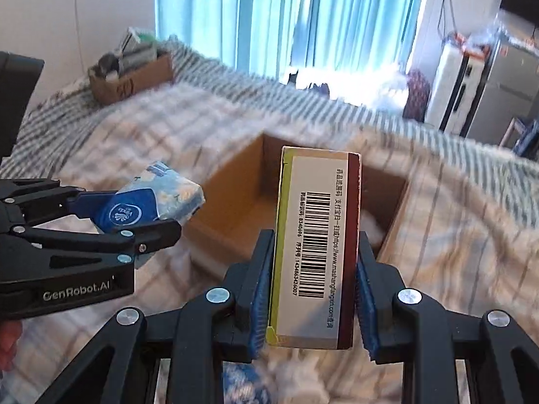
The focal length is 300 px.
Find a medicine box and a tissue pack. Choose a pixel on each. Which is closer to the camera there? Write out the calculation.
Medicine box: at (318, 248), depth ≈ 9.5 cm
Tissue pack: at (166, 197), depth ≈ 18.2 cm
Comparison: 9.5 < 18.2
Closer: medicine box
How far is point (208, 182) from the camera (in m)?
0.347
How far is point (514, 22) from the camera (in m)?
1.701
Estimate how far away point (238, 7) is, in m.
1.492
